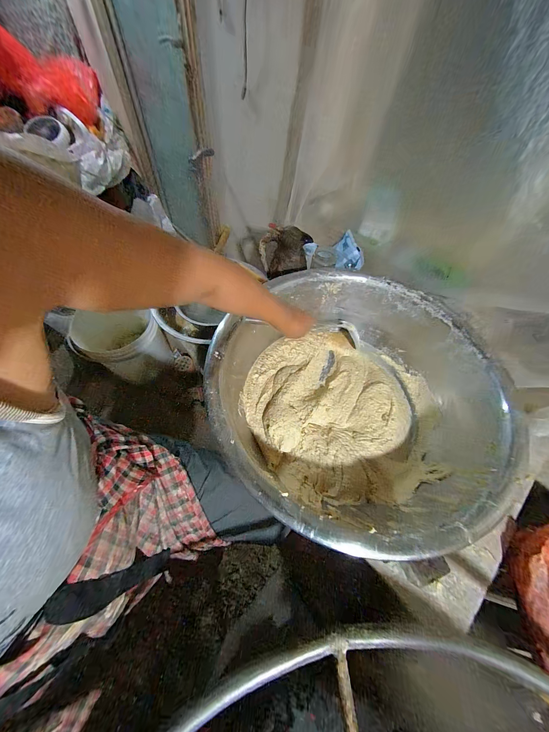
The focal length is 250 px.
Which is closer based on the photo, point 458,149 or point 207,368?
point 207,368

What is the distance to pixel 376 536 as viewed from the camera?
351mm

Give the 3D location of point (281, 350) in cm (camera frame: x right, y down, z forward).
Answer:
(1.8, -4.4, 68.7)

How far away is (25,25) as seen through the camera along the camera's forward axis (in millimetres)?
1453

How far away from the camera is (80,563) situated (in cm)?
27.4

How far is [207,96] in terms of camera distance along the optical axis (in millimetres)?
902

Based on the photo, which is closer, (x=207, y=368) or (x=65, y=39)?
(x=207, y=368)

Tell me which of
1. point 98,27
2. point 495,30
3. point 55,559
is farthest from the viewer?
point 98,27

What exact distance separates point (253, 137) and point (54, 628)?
1191 millimetres

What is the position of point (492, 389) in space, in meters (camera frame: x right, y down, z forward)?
(0.451, 0.048, 0.513)

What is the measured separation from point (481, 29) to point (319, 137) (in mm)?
398

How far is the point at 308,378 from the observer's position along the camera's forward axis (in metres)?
0.658

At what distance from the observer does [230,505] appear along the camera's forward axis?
45.4cm

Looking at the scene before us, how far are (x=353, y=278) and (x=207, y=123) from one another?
914 millimetres

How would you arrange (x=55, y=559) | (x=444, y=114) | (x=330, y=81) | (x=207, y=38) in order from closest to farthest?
(x=55, y=559) < (x=444, y=114) < (x=330, y=81) < (x=207, y=38)

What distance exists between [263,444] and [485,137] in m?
0.762

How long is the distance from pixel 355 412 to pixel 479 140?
0.612m

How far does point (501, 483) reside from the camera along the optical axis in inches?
15.64

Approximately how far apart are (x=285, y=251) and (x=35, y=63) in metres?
1.832

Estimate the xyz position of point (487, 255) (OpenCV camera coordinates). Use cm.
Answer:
(47.3, -24.4, 55.0)

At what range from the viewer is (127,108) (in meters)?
1.376

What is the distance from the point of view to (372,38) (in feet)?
1.451

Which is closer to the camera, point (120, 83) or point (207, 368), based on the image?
point (207, 368)
